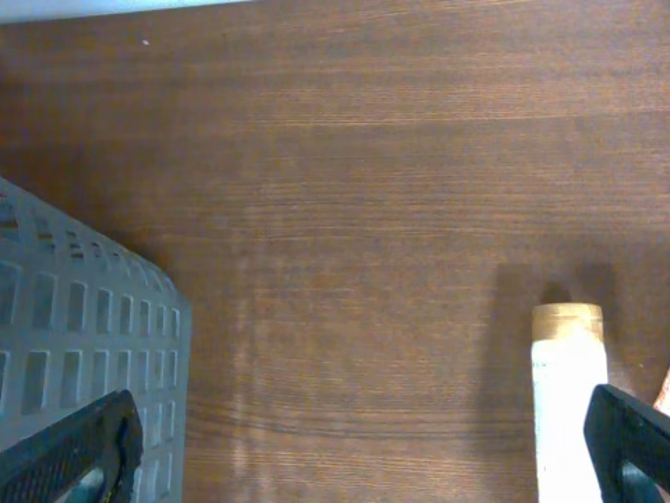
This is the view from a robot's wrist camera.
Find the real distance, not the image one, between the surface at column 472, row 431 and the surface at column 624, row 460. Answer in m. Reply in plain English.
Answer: Straight-line distance, the surface at column 472, row 431 to the surface at column 624, row 460: 0.298 m.
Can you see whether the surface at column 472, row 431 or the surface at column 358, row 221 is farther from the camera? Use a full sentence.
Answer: Of the two, the surface at column 472, row 431 and the surface at column 358, row 221, the farther is the surface at column 358, row 221.
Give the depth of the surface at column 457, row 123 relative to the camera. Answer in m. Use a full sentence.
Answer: Measured from the camera, the surface at column 457, row 123 is 0.406 m away.
